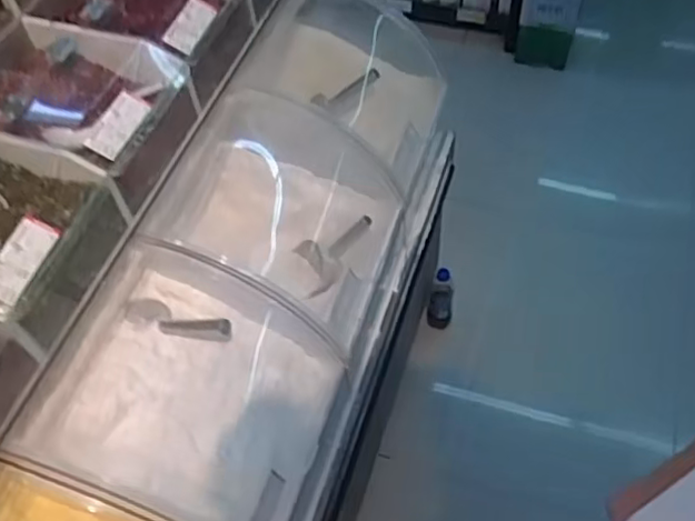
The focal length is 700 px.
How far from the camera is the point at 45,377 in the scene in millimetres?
838

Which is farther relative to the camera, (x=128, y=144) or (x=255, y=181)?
(x=255, y=181)

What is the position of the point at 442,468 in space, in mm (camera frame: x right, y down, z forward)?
(257, 565, 1908)

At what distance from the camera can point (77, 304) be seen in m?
0.870

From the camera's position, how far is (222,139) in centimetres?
106.0

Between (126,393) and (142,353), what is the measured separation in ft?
0.174

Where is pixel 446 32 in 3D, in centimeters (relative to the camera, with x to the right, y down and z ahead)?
(34.5, -79.5, 241.9)

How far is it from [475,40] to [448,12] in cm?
13.3

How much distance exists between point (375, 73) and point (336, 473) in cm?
68.4

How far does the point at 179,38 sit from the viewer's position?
0.908 m

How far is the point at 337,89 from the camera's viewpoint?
1.317m

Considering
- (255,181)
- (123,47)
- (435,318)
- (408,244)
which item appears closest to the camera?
(123,47)

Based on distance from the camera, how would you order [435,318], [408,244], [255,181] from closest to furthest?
[255,181] → [408,244] → [435,318]

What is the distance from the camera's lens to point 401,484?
1.842 m

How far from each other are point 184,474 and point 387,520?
0.999m

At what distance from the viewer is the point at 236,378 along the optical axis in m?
0.942

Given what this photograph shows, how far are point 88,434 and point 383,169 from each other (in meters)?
0.581

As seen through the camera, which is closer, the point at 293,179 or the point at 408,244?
the point at 293,179

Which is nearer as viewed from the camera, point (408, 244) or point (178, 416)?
point (178, 416)

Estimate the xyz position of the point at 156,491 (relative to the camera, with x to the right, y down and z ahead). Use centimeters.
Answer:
(-23.5, 28.4, 86.5)

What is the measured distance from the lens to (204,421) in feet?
2.992

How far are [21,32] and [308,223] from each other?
50.7 centimetres

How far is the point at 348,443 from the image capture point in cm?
111.9
